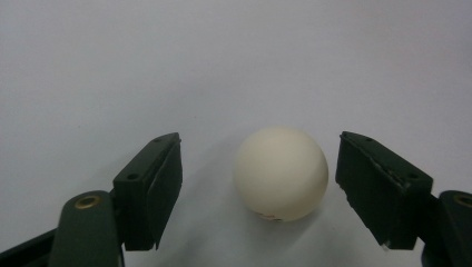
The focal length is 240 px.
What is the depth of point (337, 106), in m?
0.159
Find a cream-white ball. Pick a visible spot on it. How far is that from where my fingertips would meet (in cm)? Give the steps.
Where the fingertips would meet: pixel (256, 149), depth ≈ 11.4 cm
Cream-white ball: pixel (281, 172), depth ≈ 8.7 cm
Ahead = object depth - fingertip depth = 8.7 - 11.4 = -2.7 cm
Right of the fingertips ≈ 0.7 cm
Down from the fingertips ≈ 0.7 cm
Straight-line distance = sqrt(ahead^2 + right^2 + down^2) = sqrt((-2.7)^2 + 0.7^2 + 0.7^2) = 2.9 cm
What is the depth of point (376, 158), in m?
0.076
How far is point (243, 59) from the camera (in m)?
0.176
